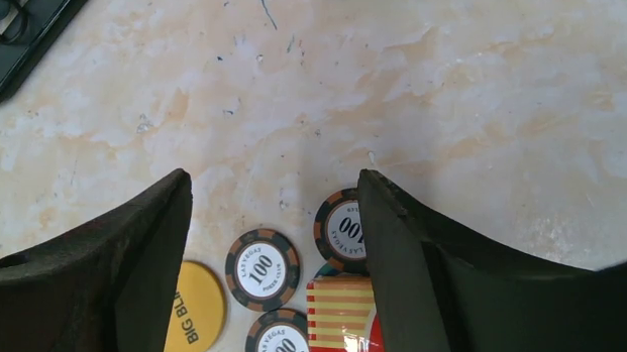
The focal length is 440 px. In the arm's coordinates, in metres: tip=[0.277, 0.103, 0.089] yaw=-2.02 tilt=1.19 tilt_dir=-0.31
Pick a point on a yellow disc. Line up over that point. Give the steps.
Yellow disc: at (197, 321)
Where the gripper would land: (330, 201)
Error right in the image ≈ -0.071 m
Error up in the image ≈ -0.058 m
Image right, in the arm's axes = (cos(yaw), sin(yaw)) = (cos(-2.02), sin(-2.02)) = (-0.434, -0.901)
Image up, in the arm's axes = (-sin(yaw), cos(yaw)) = (0.901, -0.434)
Move = error right × image right + error up × image up = -0.071 × (-0.434, -0.901) + (-0.058) × (0.901, -0.434) = (-0.021, 0.089) m
Target = tip + move = (0.277, 0.103) + (-0.021, 0.089) = (0.256, 0.192) m
Distance to move = √((-0.021)² + 0.089²) = 0.091 m
Already lined up (within 0.02 m)? 0.091 ≥ 0.02, so no
